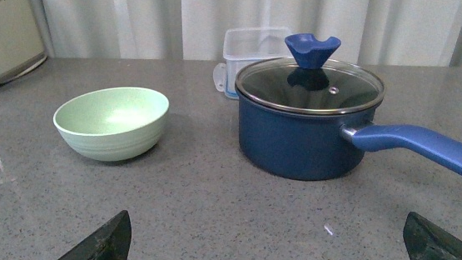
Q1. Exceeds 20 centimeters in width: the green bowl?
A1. no

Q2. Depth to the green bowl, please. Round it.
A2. 44 centimeters

